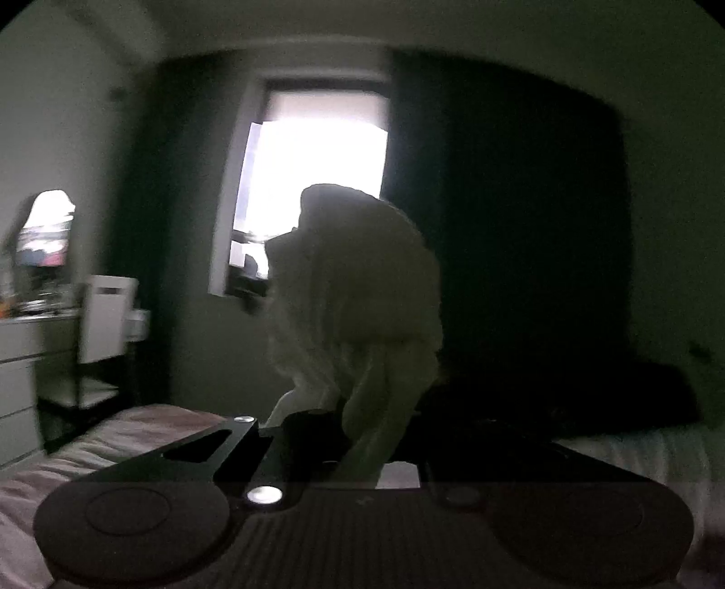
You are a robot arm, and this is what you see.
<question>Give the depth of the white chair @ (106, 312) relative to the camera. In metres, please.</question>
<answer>1.13 m</answer>
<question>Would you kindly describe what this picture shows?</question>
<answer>A dim bedroom seen from a gripper's camera, with a bunched pale cloth held up in front of a bright window, dark curtains, and a bed below.</answer>
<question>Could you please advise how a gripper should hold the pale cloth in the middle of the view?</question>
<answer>Pinch a fold gently but firmly</answer>
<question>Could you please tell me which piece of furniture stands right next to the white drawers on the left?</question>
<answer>A white chair</answer>
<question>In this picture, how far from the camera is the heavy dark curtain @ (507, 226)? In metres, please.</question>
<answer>1.48 m</answer>
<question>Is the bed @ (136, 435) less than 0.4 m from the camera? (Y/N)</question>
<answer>N</answer>
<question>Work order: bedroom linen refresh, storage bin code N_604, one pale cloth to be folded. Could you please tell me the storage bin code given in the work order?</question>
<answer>N_604</answer>
